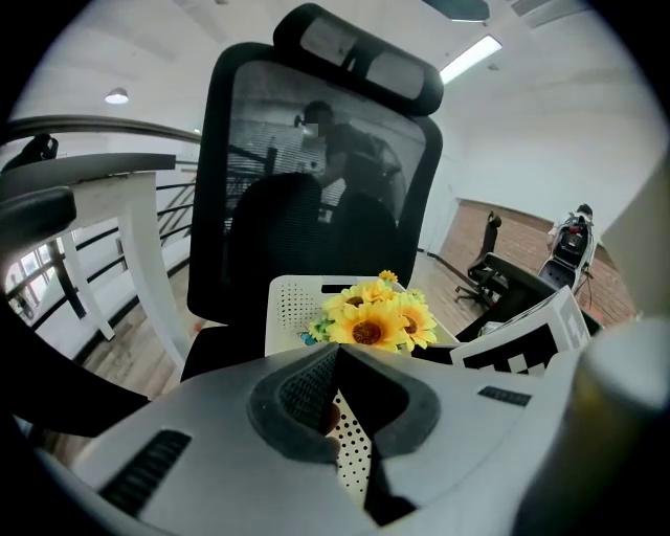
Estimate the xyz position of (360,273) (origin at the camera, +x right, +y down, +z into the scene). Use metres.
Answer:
(0.045, 0.014, 0.321)

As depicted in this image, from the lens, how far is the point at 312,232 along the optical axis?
265mm

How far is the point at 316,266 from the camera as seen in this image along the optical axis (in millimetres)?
284

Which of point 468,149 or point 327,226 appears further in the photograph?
point 468,149

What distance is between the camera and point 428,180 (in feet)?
1.038

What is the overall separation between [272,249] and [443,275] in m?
2.838

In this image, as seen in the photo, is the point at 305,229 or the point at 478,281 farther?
the point at 478,281

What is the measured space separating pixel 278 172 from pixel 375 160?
17.9cm

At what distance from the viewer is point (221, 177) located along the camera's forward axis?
18.7 centimetres

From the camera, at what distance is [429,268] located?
2.501 meters

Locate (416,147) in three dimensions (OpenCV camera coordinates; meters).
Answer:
(0.173, -0.268, 0.282)

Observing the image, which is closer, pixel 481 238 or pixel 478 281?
pixel 478 281

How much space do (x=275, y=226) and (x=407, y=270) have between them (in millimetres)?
300

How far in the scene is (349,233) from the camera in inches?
11.39

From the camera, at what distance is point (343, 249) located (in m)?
0.294

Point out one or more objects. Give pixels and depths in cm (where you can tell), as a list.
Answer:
- basket (289, 309): 25.7 cm
- bouquet (372, 322)

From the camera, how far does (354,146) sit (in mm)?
245

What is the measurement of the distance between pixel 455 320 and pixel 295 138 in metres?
1.806
